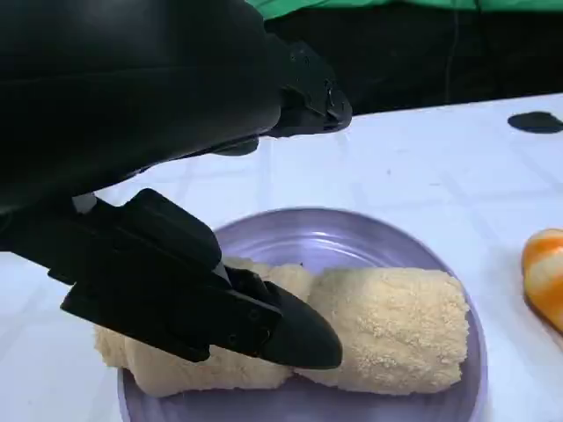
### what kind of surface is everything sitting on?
a white tabletop

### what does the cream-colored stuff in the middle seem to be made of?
it looks like soft, fluffy terry cloth.

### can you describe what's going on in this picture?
black gripper fingers are reaching over a round purple plate with fluffy cream-colored cloth on it. the plate sits on a white surface, and an orange and white object is partly visible at the right edge. the background is dark with a strip of green along the top.

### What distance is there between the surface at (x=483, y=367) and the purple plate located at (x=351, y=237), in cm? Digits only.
12.5

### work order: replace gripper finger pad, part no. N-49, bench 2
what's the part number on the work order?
the part number is N-49.

